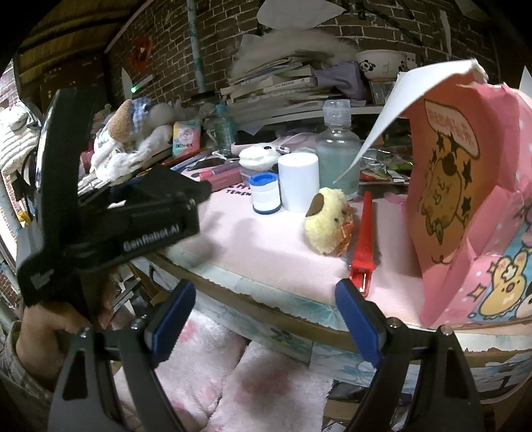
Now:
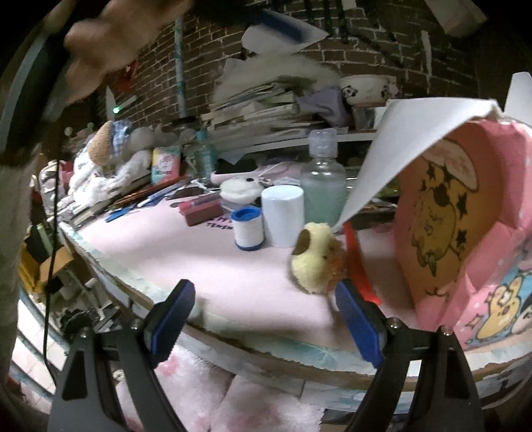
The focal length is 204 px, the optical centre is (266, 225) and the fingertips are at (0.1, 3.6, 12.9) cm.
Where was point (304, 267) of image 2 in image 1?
[316, 228]
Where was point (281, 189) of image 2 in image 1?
[296, 156]
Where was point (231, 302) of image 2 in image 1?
[245, 260]
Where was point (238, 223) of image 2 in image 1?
[255, 188]
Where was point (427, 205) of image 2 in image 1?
[436, 175]
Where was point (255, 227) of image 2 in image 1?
[272, 192]
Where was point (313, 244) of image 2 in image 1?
[326, 207]
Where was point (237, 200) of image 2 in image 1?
[255, 167]
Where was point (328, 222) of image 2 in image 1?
[342, 188]
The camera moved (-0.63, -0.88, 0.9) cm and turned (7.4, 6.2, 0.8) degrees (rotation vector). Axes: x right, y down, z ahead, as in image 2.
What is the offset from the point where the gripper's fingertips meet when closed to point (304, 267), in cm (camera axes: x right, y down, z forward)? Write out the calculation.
Match in image 1: (316, 228)
Lens distortion: too large to triangulate
Depth by eye ≈ 13.8 cm
Right of the camera = (x - centre x) · depth / focal length = (304 - 266) · 13.8 / 204 = 2.6 cm
Down from the camera = (y - centre y) · depth / focal length = (267 - 225) · 13.8 / 204 = 2.8 cm
From the fingertips = (right, down, depth) - fingertips = (2.6, 2.8, 13.8) - (0.1, 3.6, 12.9) = (2.5, -0.8, 0.9) cm
Is that point where the fingertips would close? maybe
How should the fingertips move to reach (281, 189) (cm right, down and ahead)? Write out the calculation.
Match in image 1: (296, 156)
Lens distortion: small
Corrected for the turn = (296, 156) rotated by (-7.4, -6.2, -0.8) degrees = (272, 185)
Parallax in x = 272 - 281 = -9 px, too small to triangulate
Depth by eye ≈ 19.5 cm
Right of the camera = (x - centre x) · depth / focal length = (281 - 266) · 19.5 / 204 = 1.4 cm
Down from the camera = (y - centre y) · depth / focal length = (189 - 225) · 19.5 / 204 = -3.4 cm
From the fingertips = (right, down, depth) - fingertips = (1.4, -3.4, 19.5) - (0.1, 3.6, 12.9) = (1.3, -7.0, 6.6) cm
Is that point where the fingertips would close? no
